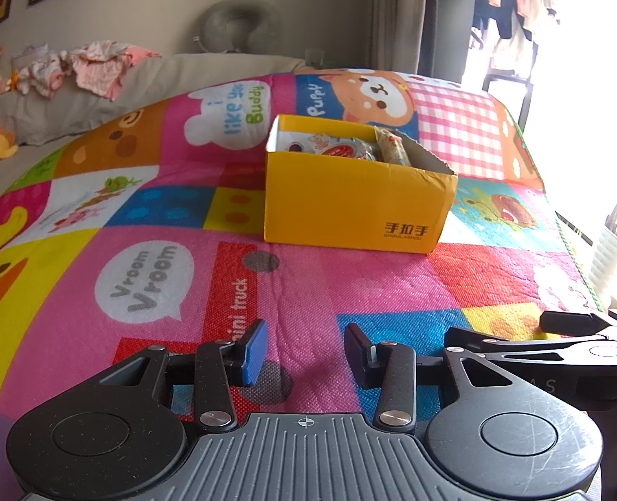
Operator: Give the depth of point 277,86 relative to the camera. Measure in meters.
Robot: 0.428 meters
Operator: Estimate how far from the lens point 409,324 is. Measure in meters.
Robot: 0.190 meters
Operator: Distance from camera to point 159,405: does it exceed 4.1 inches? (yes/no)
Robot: no
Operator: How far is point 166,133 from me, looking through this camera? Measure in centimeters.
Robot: 39.0 centimeters
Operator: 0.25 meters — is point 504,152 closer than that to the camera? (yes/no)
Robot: no
